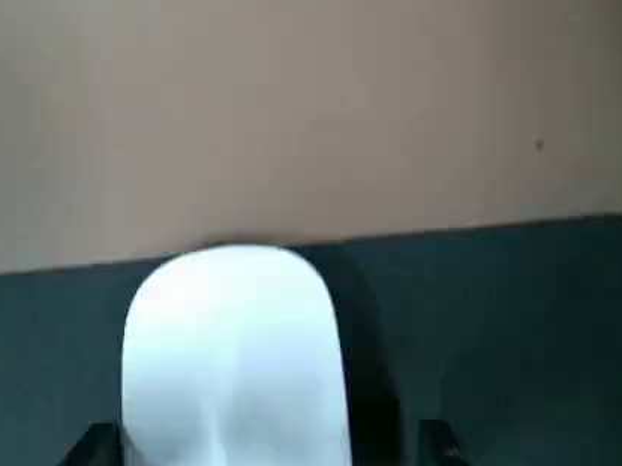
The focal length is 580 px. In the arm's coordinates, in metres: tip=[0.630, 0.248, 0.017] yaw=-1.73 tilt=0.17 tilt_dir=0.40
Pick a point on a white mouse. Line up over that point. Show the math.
White mouse: pixel (237, 394)
Where the gripper would land: (274, 433)
Gap right in the picture ≈ -0.007 m
Gap up in the picture ≈ 0.014 m
Picture right, in the arm's axes = (cos(yaw), sin(yaw)) = (cos(-1.73), sin(-1.73)) = (-0.159, -0.987)
Picture up, in the arm's axes = (-sin(yaw), cos(yaw)) = (0.987, -0.159)
Move = gap right × picture right + gap up × picture up = -0.007 × (-0.159, -0.987) + 0.014 × (0.987, -0.159) = (0.015, 0.005) m
Goal = tip + move = (0.630, 0.248) + (0.015, 0.005) = (0.645, 0.253) m
Distance to move = √(0.015² + 0.005²) = 0.016 m
Already lined up (within 0.02 m)? 0.016 < 0.02, so yes
